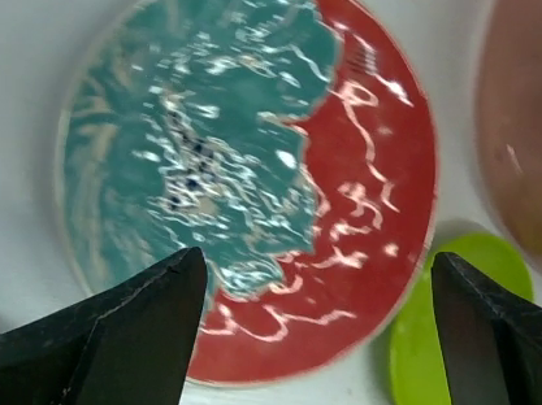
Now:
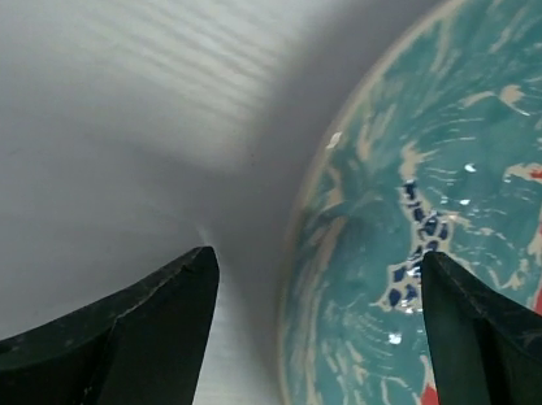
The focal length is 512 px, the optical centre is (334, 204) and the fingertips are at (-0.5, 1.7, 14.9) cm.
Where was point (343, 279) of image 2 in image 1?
[122, 175]
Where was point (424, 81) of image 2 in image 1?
[165, 37]
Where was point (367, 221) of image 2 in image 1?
[138, 135]
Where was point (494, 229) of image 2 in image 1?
[258, 161]
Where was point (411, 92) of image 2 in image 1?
[155, 44]
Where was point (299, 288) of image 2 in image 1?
[74, 163]
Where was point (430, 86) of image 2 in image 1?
[172, 43]
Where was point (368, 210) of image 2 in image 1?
[138, 127]
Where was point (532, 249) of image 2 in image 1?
[298, 183]
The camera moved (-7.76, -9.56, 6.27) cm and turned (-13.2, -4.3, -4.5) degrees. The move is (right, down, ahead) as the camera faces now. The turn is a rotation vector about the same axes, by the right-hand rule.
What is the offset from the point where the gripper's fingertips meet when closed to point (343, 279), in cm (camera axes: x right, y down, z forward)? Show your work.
Same point in image 1: (122, 175)
Lens distortion: small
With the camera's turn undone = (122, 175) rotated by (13.2, 4.3, 4.5) degrees = (165, 40)
Shift in y = 40 − 279 = -239 px
Pixels from centre = 40 − 204 = -164 px
Depth = (focal length × move down − pixels from centre × move ahead) ÷ shift = (512 × (-9.56) − (-164) × 6.27) ÷ (-239) = (-4894.72 − (-1028.28)) ÷ (-239) = -3866.44 ÷ (-239) = 16.2 cm
Right of the camera = (x − centre x) × depth ÷ focal length = (343 − 334) × 16.2 ÷ 512 = 0.3 cm
Down from the camera = (y − centre y) × depth ÷ focal length = (279 − 204) × 16.2 ÷ 512 = 2.4 cm
Offset = (right, down, depth) − fingertips = (0.3, 2.4, 16.2) − (-0.5, 1.7, 14.9) = (0.8, 0.7, 1.3) cm
Between the fingers? maybe
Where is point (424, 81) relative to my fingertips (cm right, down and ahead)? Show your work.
Same point in image 1: (165, 37)
Lens distortion: small
With the camera's turn undone = (165, 37) rotated by (13.2, 4.3, 4.5) degrees = (210, -114)
Shift in x = 210 − 424 = -214 px
Pixels from centre = 210 − 334 = -124 px
Depth = (focal length × move right − pixels from centre × move ahead) ÷ shift = (512 × (-7.76) − (-124) × 6.27) ÷ (-214) = (-3973.12 − (-777.48)) ÷ (-214) = -3195.64 ÷ (-214) = 14.9 cm
Right of the camera = (x − centre x) × depth ÷ focal length = (424 − 334) × 14.9 ÷ 512 = 2.6 cm
Down from the camera = (y − centre y) × depth ÷ focal length = (81 − 204) × 14.9 ÷ 512 = -3.6 cm
Offset = (right, down, depth) − fingertips = (2.6, -3.6, 14.9) − (-0.5, 1.7, 14.9) = (3.1, -5.3, 0.0) cm
Between the fingers? no
